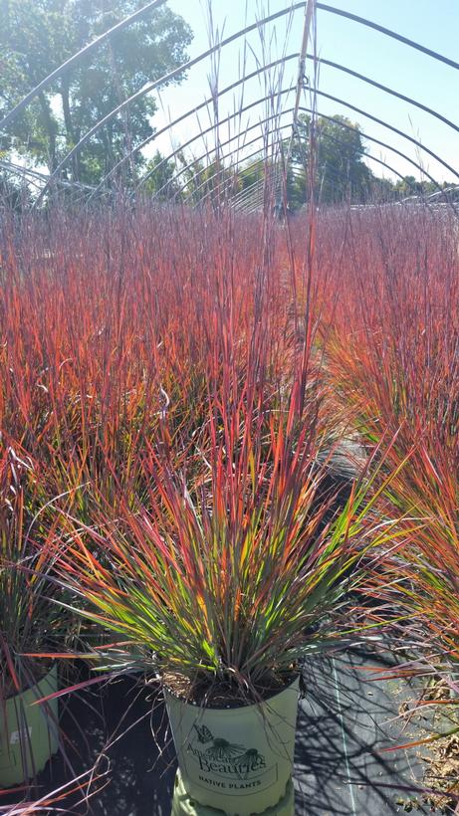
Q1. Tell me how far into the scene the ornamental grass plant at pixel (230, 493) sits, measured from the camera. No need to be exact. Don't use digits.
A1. One hundred twenty-eight centimetres.

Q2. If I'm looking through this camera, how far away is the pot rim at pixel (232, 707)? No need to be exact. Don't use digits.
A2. One hundred twenty-four centimetres.

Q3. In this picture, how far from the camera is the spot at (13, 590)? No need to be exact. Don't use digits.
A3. One hundred forty-two centimetres.

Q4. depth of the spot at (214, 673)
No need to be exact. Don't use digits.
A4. One hundred twenty-seven centimetres.

